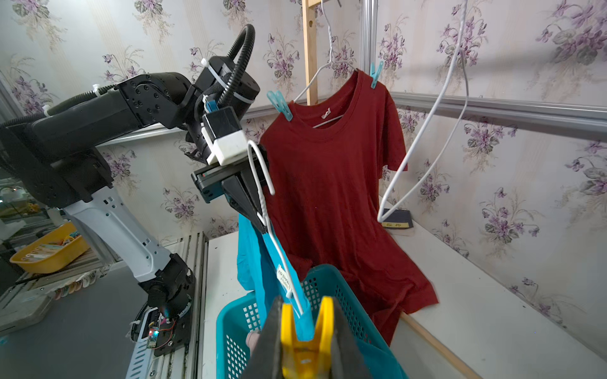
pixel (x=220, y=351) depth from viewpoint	14 in
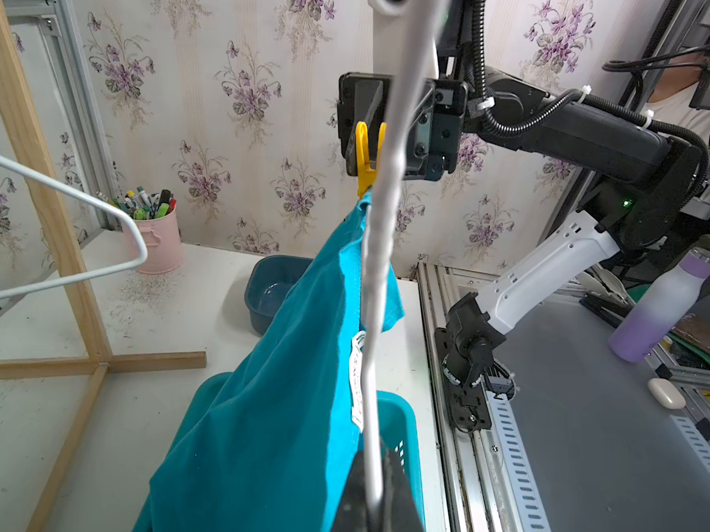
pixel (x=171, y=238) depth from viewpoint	27 in
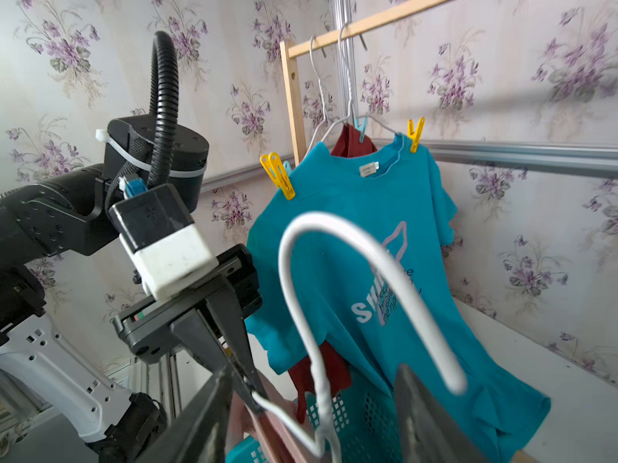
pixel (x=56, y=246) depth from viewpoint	9 in
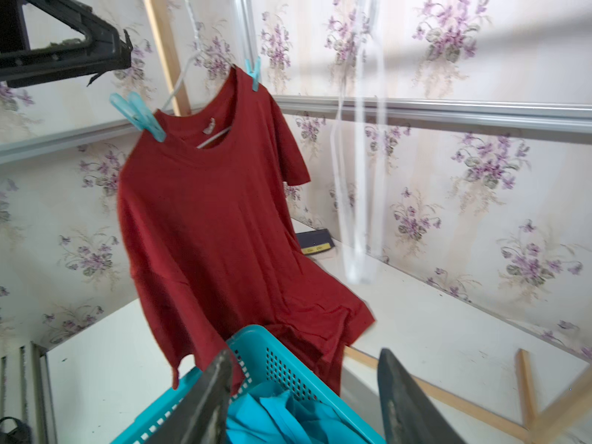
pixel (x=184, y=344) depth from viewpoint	14 in
